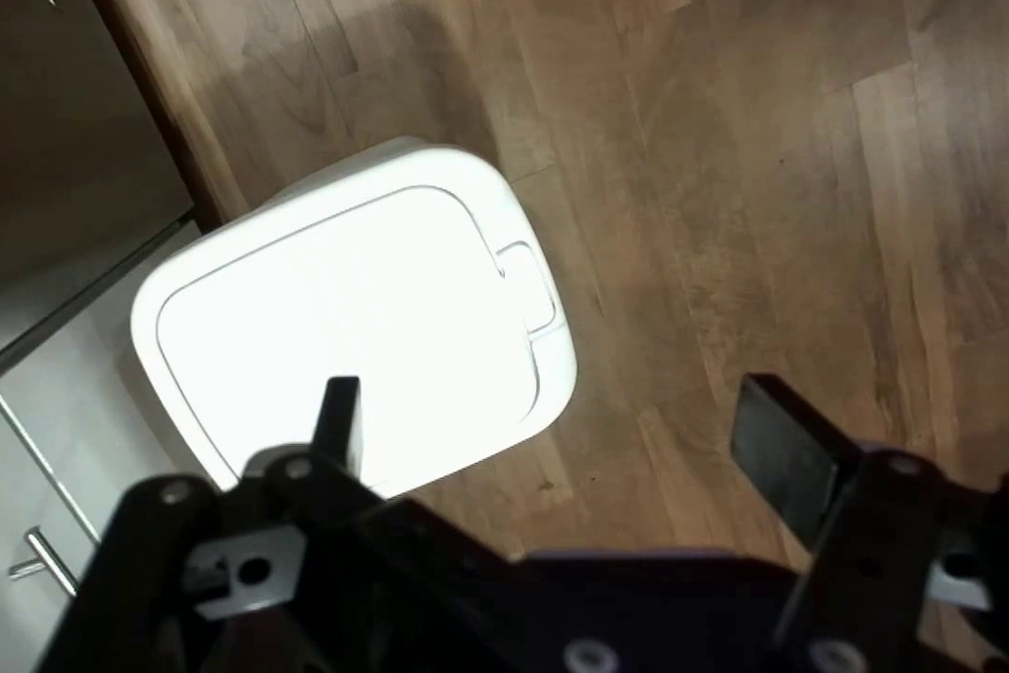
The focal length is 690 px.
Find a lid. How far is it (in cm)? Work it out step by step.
Position in the image: (366, 297)
Edges: (196, 421), (508, 296)
Apparent span = sqrt((508 - 196)^2 + (421 - 296)^2) = 336 px
Physical span ≈ 31.4 cm
Distance = focal length * physical span / apparent span = 690 * 31.4 / 336 = 64.5 cm
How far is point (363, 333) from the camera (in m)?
0.647
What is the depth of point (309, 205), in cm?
61.7
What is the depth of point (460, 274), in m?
0.636
